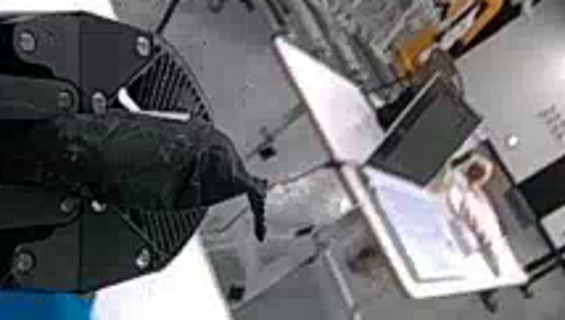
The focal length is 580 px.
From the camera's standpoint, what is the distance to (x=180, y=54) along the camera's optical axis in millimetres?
2512

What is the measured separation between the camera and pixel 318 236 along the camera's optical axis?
1167 mm

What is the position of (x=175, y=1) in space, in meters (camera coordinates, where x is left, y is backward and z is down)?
(0.391, -2.263, -0.600)

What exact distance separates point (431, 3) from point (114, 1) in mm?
3787

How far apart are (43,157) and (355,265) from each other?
139.6 centimetres

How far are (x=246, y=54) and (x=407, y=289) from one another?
2325mm

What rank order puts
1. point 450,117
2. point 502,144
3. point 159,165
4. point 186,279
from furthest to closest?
point 502,144, point 450,117, point 186,279, point 159,165

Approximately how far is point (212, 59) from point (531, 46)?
704.0 cm

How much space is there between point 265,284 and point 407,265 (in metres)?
0.332

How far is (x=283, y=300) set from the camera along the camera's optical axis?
206.2 centimetres

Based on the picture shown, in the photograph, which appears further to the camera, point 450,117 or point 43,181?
point 450,117

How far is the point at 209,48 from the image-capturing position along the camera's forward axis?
9.079 feet

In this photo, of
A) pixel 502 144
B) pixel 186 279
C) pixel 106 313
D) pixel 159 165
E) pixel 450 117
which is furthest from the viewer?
pixel 502 144

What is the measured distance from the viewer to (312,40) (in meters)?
4.145

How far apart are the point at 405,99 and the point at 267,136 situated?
39.6cm

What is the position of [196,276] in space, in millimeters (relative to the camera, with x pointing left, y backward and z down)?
(62, -453, 87)

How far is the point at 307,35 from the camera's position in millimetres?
4121

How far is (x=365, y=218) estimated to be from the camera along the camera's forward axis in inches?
39.35

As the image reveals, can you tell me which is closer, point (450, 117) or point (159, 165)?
point (159, 165)

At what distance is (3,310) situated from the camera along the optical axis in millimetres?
273

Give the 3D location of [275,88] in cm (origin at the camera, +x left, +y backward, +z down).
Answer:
(2.4, -318.9, -39.0)

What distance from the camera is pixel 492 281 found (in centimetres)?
150.2

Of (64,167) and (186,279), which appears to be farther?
(186,279)
